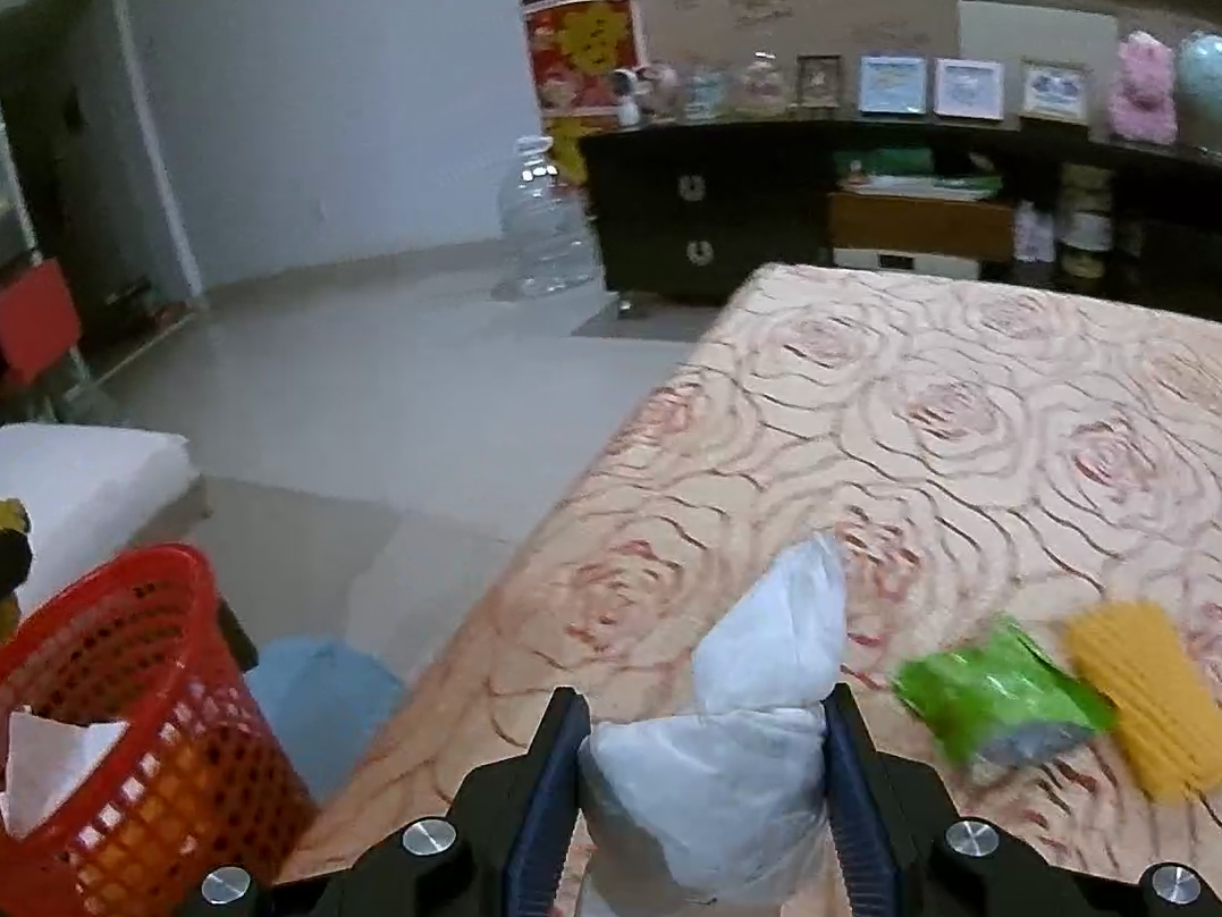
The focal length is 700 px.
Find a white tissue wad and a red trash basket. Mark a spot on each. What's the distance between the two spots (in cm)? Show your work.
White tissue wad: at (705, 813), depth ≈ 9.5 cm
Red trash basket: at (194, 787), depth ≈ 19.4 cm
Gap in the image plane ≈ 19.1 cm
Depth gap = 19.4 − 9.5 = 9.9 cm
Total distance = √(gap in the image plane² + depth gap²) = √(19.1² + 9.9²) = 21.5 cm
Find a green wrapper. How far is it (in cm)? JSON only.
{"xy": [994, 700], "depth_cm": 20.5}
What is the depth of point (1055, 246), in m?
1.254
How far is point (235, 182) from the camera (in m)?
2.260
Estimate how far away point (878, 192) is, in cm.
119.5
